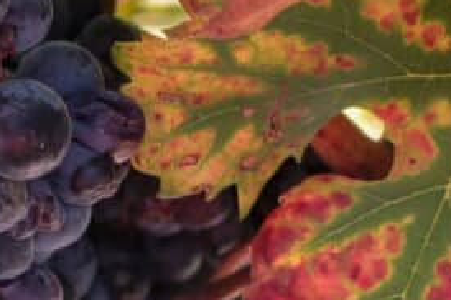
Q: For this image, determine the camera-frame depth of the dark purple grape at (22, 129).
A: Roughly 336mm
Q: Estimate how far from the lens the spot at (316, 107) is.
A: Roughly 369mm
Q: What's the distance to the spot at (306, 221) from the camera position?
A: Roughly 367mm
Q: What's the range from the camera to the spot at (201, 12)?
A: Roughly 351mm
